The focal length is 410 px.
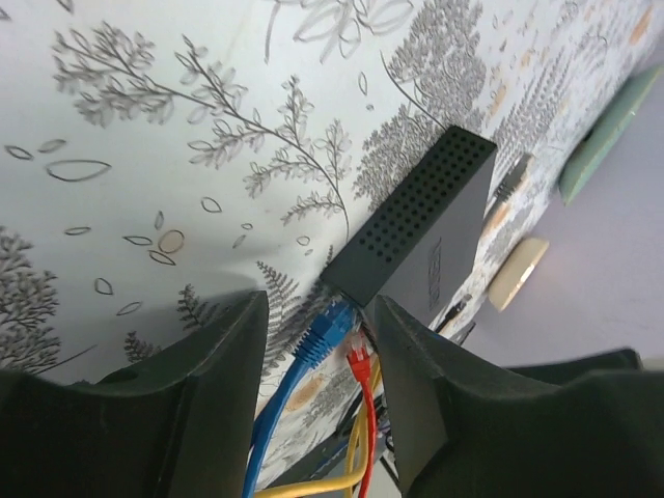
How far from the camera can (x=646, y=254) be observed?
0.651m

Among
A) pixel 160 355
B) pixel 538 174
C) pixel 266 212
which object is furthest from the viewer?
pixel 538 174

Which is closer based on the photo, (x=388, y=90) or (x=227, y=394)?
(x=227, y=394)

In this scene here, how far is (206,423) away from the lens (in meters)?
0.074

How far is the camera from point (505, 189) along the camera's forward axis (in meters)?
0.338

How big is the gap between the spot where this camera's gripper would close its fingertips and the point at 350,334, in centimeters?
10.7

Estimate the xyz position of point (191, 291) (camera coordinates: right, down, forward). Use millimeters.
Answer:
(-40, 12, 123)

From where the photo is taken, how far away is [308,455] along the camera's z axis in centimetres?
37.5

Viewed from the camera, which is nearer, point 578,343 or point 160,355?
point 160,355

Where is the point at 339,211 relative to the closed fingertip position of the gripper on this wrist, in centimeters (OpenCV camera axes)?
(0.8, -3.5, 1.4)

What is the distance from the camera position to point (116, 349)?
4.44 inches

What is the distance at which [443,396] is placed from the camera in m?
0.064

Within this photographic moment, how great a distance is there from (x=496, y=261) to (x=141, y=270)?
56.6 cm

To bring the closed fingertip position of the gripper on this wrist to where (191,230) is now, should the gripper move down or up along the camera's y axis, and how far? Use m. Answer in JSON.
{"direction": "up", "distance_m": 0.024}

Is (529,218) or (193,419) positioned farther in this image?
(529,218)

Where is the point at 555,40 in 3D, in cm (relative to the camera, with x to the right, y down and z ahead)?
(14.2, -12.9, 24.5)

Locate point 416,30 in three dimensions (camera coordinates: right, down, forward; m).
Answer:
(0.031, -0.074, 0.134)

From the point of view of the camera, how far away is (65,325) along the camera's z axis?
96mm

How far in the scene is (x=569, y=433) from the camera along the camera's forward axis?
37 millimetres

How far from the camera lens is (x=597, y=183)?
68.2 centimetres

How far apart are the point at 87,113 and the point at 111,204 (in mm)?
21

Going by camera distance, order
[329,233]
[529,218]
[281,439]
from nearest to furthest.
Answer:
1. [329,233]
2. [281,439]
3. [529,218]

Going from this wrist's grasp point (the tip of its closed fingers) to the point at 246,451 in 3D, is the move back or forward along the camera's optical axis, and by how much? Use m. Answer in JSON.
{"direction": "back", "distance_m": 0.039}

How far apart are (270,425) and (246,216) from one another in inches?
4.06

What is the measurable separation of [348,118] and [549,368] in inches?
8.05

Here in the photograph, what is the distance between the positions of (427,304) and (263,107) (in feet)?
0.601

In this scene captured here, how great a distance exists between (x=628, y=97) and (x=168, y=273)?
2.256ft
